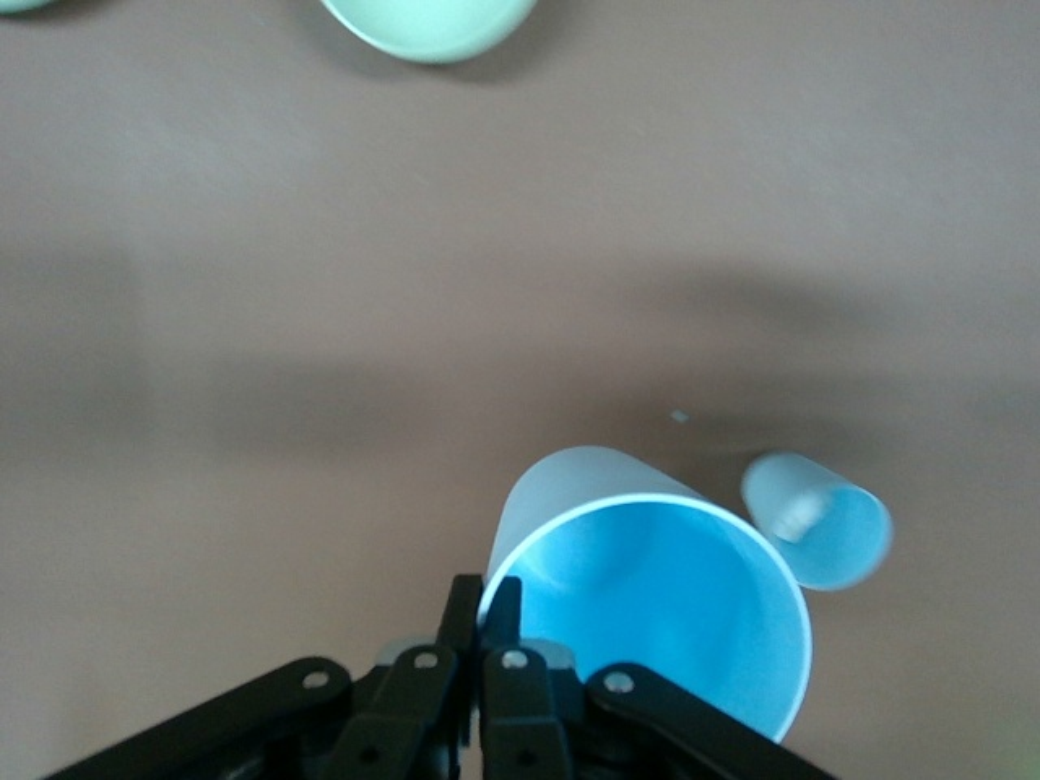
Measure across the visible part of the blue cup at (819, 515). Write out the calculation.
Actual span ~ 10.2 cm
Edges: (772, 453), (866, 576)
Apparent span = sqrt((866 - 772)**2 + (576 - 453)**2) = 155 px
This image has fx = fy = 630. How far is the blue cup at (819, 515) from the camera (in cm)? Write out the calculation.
Distance = focal length * actual span / apparent span = 630 * 10.2 / 155 = 41.5 cm
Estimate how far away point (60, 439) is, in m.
0.461
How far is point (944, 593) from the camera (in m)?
0.519
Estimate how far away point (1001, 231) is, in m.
0.434
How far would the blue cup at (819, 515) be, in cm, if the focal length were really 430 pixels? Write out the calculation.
Distance = focal length * actual span / apparent span = 430 * 10.2 / 155 = 28.3 cm
